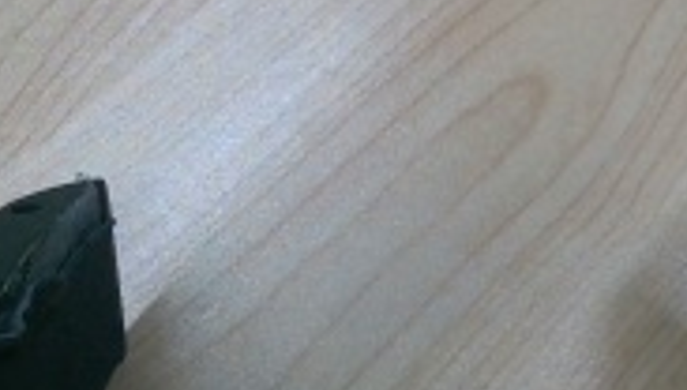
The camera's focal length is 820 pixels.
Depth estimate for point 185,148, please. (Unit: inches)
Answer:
4.5 in
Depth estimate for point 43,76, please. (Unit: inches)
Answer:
4.7 in
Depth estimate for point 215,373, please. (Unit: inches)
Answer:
3.9 in
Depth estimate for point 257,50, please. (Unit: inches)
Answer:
4.8 in
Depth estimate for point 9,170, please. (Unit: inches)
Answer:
4.5 in
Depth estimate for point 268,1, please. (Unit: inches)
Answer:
5.0 in
